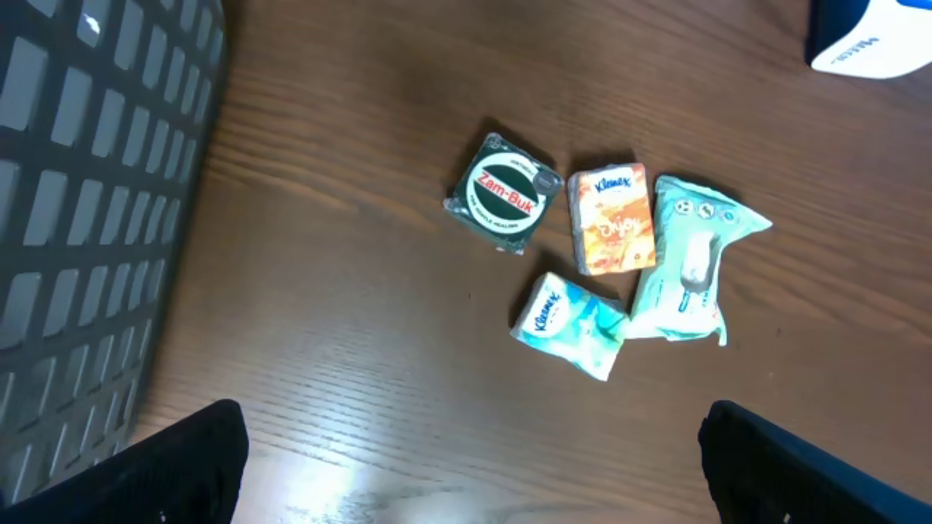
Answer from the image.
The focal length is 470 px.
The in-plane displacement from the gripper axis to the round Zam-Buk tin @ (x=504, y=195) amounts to 24 millimeters to the right and 29 millimeters down.
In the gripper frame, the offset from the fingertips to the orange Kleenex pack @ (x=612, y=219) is 100 millimeters to the right, 45 millimeters down and 238 millimeters forward.
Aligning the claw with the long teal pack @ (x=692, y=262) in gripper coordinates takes 157 millimeters to the right and 74 millimeters down.
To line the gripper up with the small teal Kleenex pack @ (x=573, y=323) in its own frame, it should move 71 millimeters to the right and 107 millimeters down.
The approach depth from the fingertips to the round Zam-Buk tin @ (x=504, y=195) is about 240 millimeters.
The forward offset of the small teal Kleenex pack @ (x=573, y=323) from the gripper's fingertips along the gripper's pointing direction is 201 millimeters.
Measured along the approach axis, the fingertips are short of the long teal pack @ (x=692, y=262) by 228 millimeters.
